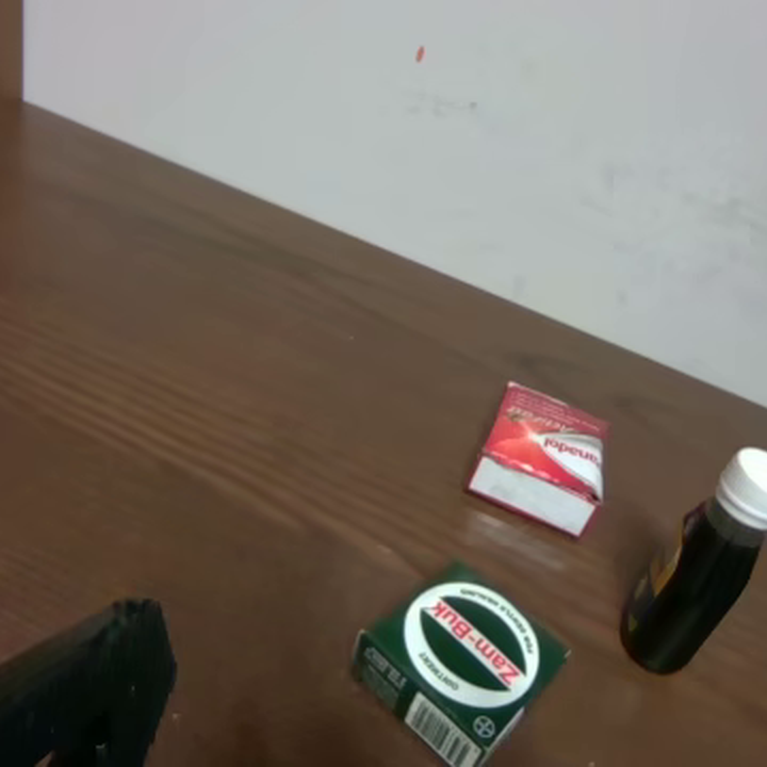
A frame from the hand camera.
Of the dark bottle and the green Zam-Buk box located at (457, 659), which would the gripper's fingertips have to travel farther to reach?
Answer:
The dark bottle.
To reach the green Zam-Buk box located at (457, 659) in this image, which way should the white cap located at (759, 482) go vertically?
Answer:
Down.
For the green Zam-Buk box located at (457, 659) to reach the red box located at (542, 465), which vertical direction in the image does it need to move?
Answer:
Up.
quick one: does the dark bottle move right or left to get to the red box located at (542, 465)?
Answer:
Left.
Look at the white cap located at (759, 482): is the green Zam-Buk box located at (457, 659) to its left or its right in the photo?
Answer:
Left.
